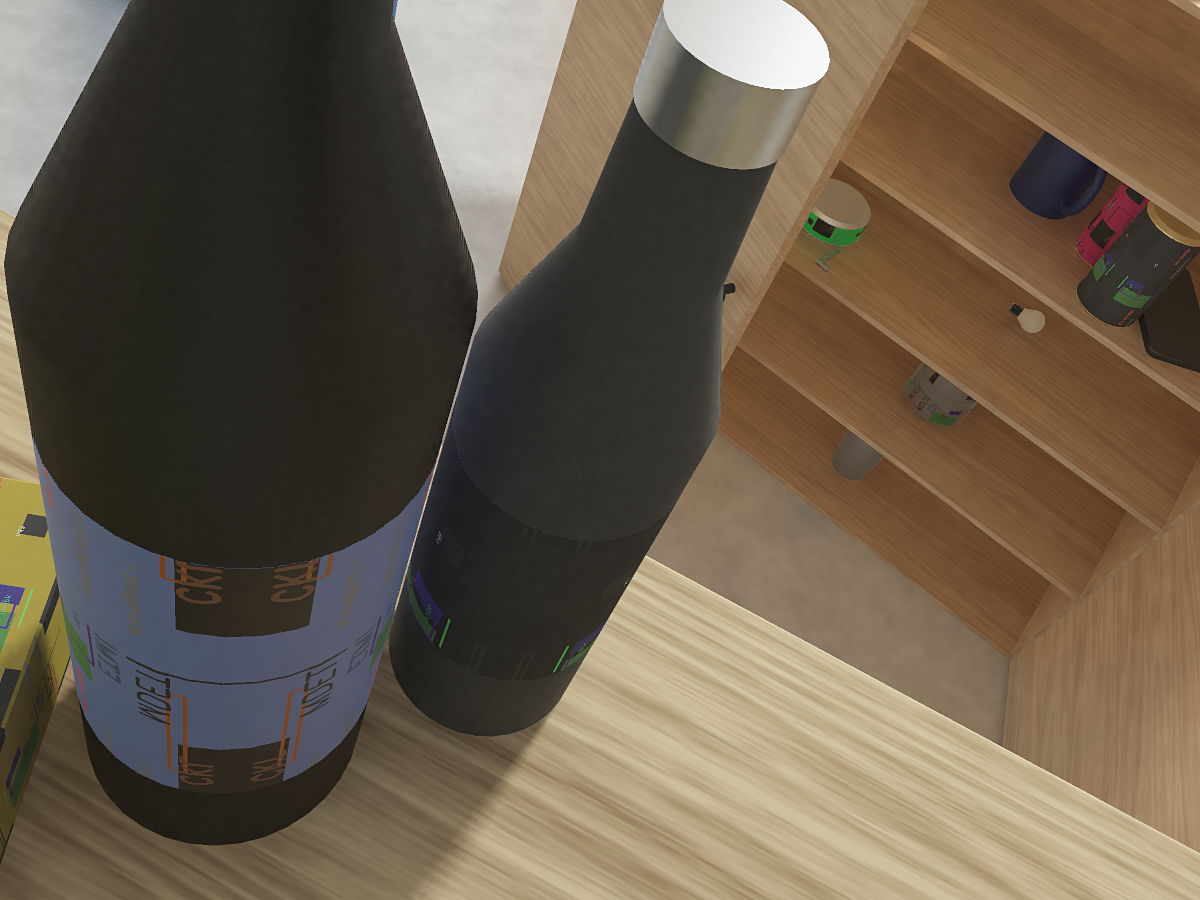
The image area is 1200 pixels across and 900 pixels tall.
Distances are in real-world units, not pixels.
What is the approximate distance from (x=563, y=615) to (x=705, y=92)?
0.150 m

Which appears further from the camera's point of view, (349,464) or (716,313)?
(716,313)

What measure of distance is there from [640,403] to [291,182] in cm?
10.1

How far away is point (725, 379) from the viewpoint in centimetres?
160.6

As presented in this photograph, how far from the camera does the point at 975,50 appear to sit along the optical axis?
110.9cm

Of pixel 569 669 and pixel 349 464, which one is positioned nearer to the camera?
pixel 349 464

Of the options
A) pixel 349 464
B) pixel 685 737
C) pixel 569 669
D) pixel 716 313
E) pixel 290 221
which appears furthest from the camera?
pixel 685 737

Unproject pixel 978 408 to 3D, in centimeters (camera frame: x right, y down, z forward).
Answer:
(48.6, -5.3, 148.8)

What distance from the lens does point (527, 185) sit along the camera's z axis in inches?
58.52

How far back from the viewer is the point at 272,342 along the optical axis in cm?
16.6

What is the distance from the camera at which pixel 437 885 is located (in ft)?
1.068

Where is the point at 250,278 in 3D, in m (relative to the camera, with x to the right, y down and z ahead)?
(-0.048, -0.024, 0.160)

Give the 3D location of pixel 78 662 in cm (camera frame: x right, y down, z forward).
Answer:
(-11.7, 4.8, 26.1)

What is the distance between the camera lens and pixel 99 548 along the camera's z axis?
20.5 cm

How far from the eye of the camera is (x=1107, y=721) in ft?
3.864

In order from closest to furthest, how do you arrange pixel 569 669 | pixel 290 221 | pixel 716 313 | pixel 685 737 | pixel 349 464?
pixel 290 221 → pixel 349 464 → pixel 716 313 → pixel 569 669 → pixel 685 737

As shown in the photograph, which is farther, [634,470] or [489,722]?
[489,722]

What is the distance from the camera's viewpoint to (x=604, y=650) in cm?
38.5

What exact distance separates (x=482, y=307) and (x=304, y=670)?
135.2cm

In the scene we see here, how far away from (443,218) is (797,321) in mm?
1343

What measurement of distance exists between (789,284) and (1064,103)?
1.595ft

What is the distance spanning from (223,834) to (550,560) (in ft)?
0.402

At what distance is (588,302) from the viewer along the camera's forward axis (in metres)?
0.230
